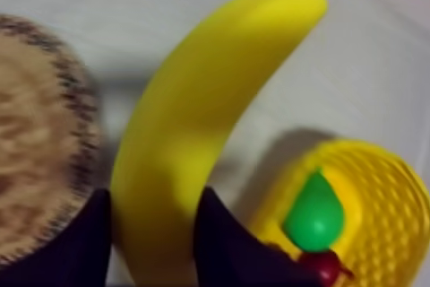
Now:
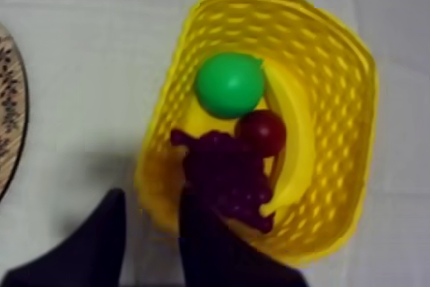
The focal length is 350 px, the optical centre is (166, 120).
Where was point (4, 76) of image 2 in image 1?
[82, 137]
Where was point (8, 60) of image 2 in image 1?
[88, 118]
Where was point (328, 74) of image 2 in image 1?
[390, 211]
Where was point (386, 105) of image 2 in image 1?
hidden
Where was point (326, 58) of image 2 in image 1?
[395, 199]
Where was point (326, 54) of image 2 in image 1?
[397, 197]
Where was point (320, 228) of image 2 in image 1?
out of view
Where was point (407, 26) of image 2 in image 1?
out of view
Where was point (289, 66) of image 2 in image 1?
[359, 189]
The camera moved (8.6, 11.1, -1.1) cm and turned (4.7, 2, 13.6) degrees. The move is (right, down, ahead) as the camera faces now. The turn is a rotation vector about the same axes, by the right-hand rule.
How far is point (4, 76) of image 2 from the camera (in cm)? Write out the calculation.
Match in image 1: (82, 137)
Lens distortion: too large to triangulate
Estimated depth ≈ 34.4 cm
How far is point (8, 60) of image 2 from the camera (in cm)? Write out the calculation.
Match in image 1: (88, 118)
Lens distortion: too large to triangulate
Estimated depth ≈ 34.7 cm
